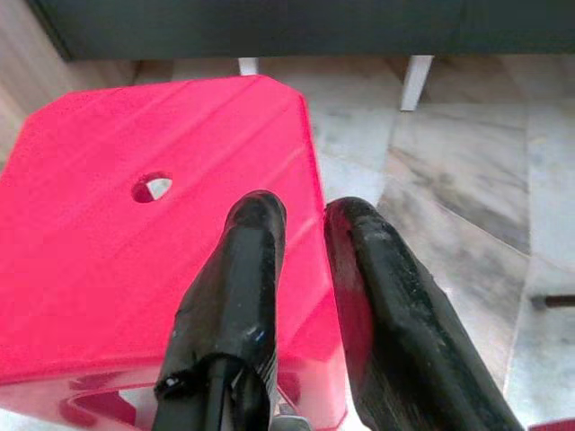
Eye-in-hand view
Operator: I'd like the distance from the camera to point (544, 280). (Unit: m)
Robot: 0.692 metres.
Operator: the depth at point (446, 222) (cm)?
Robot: 76.8 centimetres.
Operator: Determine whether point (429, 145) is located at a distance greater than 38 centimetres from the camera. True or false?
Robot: True.
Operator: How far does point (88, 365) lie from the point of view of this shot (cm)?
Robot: 21.8 centimetres.
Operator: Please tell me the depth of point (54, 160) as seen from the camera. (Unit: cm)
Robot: 32.1 centimetres.
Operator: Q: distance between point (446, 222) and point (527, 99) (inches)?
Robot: 19.0 inches.
